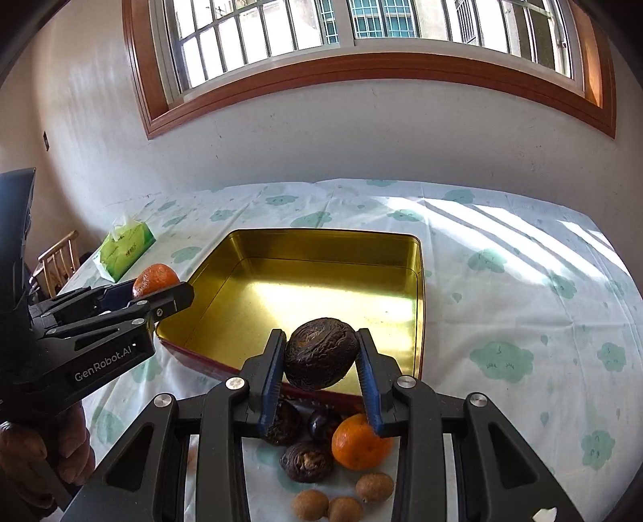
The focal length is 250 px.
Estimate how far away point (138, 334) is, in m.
0.09
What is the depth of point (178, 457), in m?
0.05
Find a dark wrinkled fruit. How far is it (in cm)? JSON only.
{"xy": [321, 353], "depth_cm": 9.9}
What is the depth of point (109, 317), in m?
0.09
